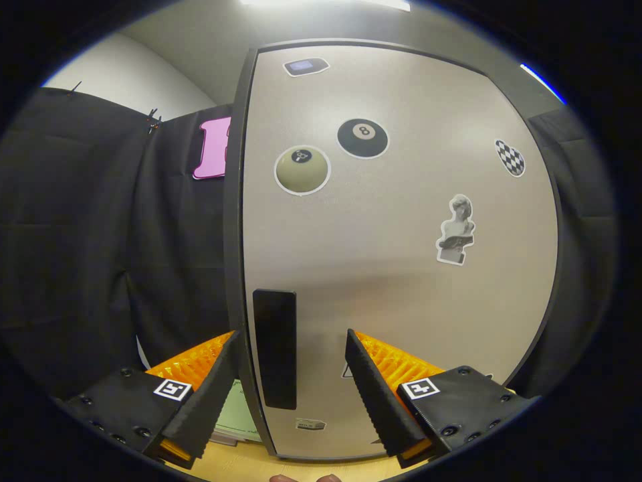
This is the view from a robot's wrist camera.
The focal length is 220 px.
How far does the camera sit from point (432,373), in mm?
79
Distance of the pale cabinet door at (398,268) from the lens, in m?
0.165
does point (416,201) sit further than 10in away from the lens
No
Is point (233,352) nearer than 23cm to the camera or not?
Yes
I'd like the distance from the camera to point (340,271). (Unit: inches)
6.5
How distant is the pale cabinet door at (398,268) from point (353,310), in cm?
5.3
